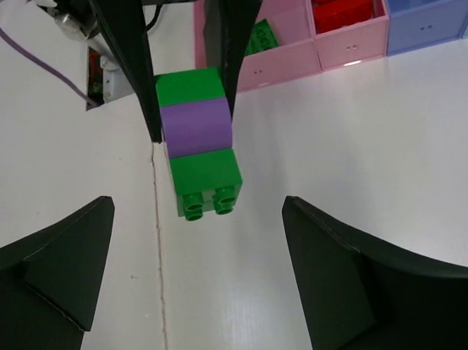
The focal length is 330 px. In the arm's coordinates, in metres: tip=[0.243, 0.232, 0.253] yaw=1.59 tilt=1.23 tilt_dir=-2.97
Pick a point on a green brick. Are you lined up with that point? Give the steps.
Green brick: pixel (207, 179)
Where the gripper would land if it went straight down: (201, 209)
Gap right in the image ≈ 0.004 m
Gap up in the image ≈ 0.013 m
Image right, in the arm's axes = (cos(yaw), sin(yaw)) = (cos(1.59), sin(1.59)) = (-0.019, 1.000)
Image up, in the arm's axes = (-sin(yaw), cos(yaw)) = (-1.000, -0.019)
Move = gap right × image right + gap up × image up = 0.004 × (-0.019, 1.000) + 0.013 × (-1.000, -0.019) = (-0.013, 0.004) m
Target = tip + move = (0.243, 0.232) + (-0.013, 0.004) = (0.230, 0.236) m
Distance to move = √((-0.013)² + 0.004²) = 0.014 m
Lined up (within 0.02 m)? 0.014 < 0.02, so yes
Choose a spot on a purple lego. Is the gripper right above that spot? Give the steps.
Purple lego: pixel (195, 125)
Where the gripper would land if it went straight down: (201, 209)
Gap right in the image ≈ 0.003 m
Gap up in the image ≈ 0.037 m
Image right, in the arm's axes = (cos(yaw), sin(yaw)) = (cos(1.59), sin(1.59)) = (-0.019, 1.000)
Image up, in the arm's axes = (-sin(yaw), cos(yaw)) = (-1.000, -0.019)
Move = gap right × image right + gap up × image up = 0.003 × (-0.019, 1.000) + 0.037 × (-1.000, -0.019) = (-0.037, 0.002) m
Target = tip + move = (0.243, 0.232) + (-0.037, 0.002) = (0.206, 0.234) m
Distance to move = √((-0.037)² + 0.002²) = 0.037 m
Lined up (within 0.02 m)? 0.037 ≥ 0.02, so no
